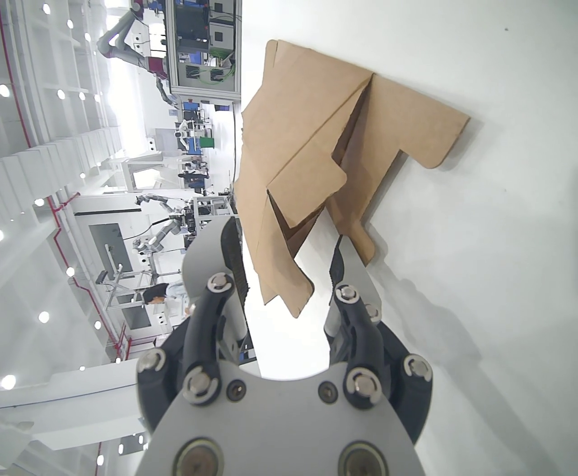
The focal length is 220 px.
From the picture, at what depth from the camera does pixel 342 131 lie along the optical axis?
12.3cm

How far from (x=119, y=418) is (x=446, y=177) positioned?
582.2 centimetres

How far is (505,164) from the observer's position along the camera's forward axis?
0.205ft

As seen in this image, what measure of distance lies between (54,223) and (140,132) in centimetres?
364.0

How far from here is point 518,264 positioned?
0.062 m

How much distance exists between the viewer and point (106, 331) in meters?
6.586

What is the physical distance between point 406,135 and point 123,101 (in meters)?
8.864

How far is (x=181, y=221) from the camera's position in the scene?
3.890 meters

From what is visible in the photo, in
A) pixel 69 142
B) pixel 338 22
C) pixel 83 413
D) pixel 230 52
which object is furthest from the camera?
pixel 69 142

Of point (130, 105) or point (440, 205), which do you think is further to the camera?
point (130, 105)

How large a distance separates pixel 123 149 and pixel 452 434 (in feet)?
29.165

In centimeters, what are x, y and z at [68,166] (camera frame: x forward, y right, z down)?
(538.3, -570.6, -198.6)

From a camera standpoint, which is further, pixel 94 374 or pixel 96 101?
pixel 96 101

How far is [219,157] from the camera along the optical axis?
5789 millimetres

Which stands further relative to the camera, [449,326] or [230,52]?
[230,52]

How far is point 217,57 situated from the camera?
2.458 metres

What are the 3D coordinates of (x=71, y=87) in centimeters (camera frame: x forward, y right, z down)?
(535.2, -580.5, -422.7)

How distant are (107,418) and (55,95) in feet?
25.320

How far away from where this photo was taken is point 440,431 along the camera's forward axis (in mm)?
93

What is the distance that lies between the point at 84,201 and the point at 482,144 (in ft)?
27.596

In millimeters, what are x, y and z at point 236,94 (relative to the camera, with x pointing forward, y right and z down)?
(2555, -554, -1776)

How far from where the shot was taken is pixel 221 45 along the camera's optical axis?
7.428 ft

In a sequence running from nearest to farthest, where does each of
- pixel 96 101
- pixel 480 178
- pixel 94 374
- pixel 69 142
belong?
pixel 480 178, pixel 94 374, pixel 69 142, pixel 96 101
